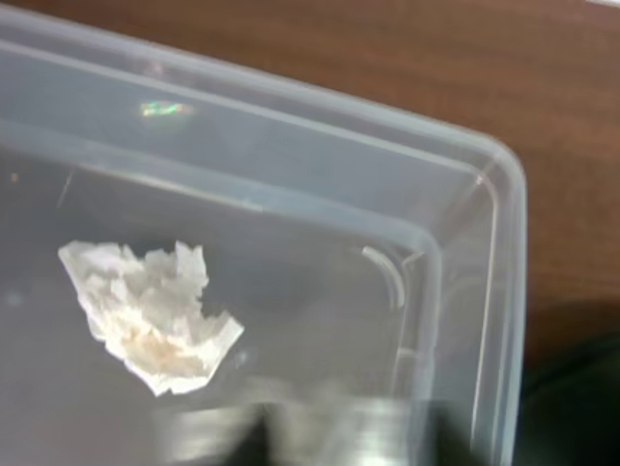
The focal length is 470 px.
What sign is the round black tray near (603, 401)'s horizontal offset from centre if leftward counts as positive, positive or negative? negative
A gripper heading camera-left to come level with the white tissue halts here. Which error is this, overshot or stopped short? stopped short
